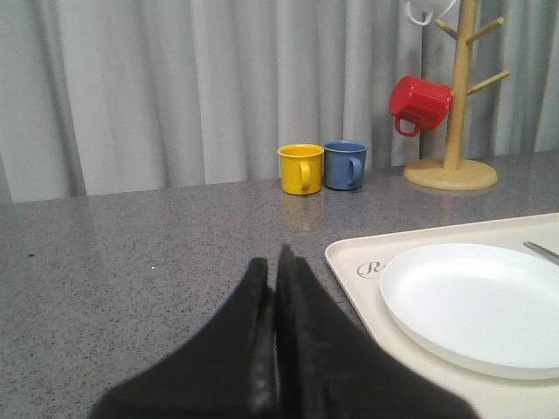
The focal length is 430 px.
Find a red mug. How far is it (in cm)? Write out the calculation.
Location: (420, 100)
Endpoints: (389, 100), (445, 115)
Span in pixels = sqrt((445 - 389)^2 + (115 - 100)^2) = 58 px
True span: about 9.2 cm
Depth = focal length * true span / span in pixels = 430 * 9.2 / 58 = 68.2 cm
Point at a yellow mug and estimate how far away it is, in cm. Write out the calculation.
Location: (301, 159)
Endpoints: (281, 169), (321, 169)
Span in pixels = 321 - 281 = 40 px
True span: about 6.5 cm
Depth = focal length * true span / span in pixels = 430 * 6.5 / 40 = 69.9 cm
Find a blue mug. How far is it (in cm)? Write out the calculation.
Location: (344, 156)
Endpoints: (324, 164), (364, 164)
Span in pixels = 364 - 324 = 40 px
True span: about 6.7 cm
Depth = focal length * true span / span in pixels = 430 * 6.7 / 40 = 72.0 cm
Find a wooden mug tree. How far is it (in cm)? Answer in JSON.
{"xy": [452, 172], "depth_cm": 73.3}
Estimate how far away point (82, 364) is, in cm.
34.9
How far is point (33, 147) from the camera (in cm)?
69.0
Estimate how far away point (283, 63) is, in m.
0.72
